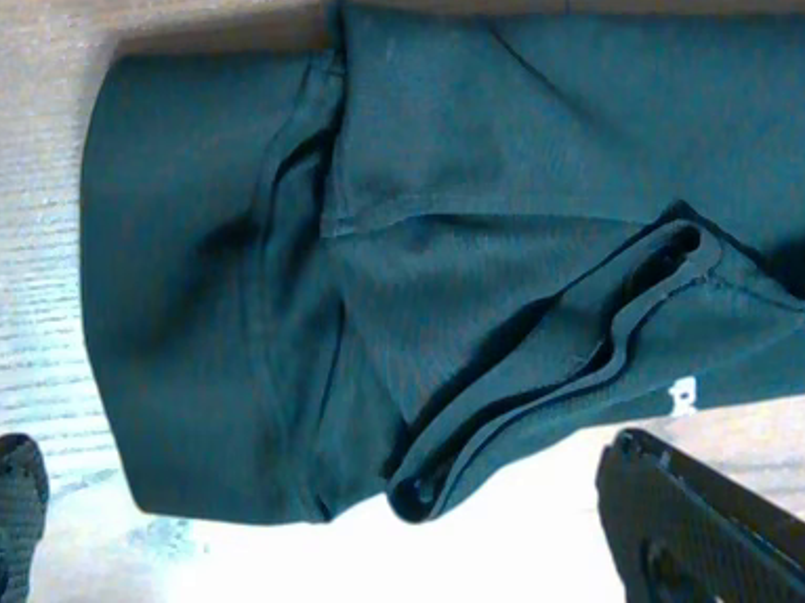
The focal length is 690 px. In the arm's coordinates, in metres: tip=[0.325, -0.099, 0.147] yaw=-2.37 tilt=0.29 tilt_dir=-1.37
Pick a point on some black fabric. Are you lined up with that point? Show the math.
Black fabric: pixel (457, 225)
Where the gripper would land: (252, 230)
Error right in the picture ≈ 0.074 m
Error up in the picture ≈ 0.002 m
Picture right, in the arm's axes = (cos(yaw), sin(yaw)) = (cos(-2.37), sin(-2.37)) = (-0.717, -0.697)
Picture up, in the arm's axes = (-sin(yaw), cos(yaw)) = (0.697, -0.717)
Move = error right × picture right + error up × picture up = 0.074 × (-0.717, -0.697) + 0.002 × (0.697, -0.717) = (-0.052, -0.053) m
Target = tip + move = (0.325, -0.099) + (-0.052, -0.053) = (0.273, -0.152) m
Length of the move = √((-0.052)² + (-0.053)²) = 0.074 m
Lined up (within 0.02 m)? 0.074 ≥ 0.02, so no
